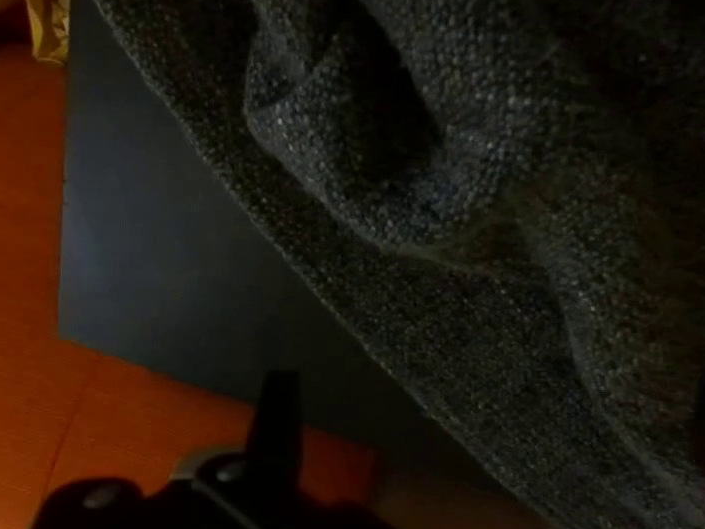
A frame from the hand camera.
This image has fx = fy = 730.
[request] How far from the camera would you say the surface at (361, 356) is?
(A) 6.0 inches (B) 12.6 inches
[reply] B
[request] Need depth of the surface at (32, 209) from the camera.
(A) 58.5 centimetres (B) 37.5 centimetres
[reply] A
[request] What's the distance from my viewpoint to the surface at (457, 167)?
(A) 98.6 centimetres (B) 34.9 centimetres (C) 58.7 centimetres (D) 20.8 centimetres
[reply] D
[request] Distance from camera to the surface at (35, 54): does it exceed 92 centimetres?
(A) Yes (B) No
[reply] B
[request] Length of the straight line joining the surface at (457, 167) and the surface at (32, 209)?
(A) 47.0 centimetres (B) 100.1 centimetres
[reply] A
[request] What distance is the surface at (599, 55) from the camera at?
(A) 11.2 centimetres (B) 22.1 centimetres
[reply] B
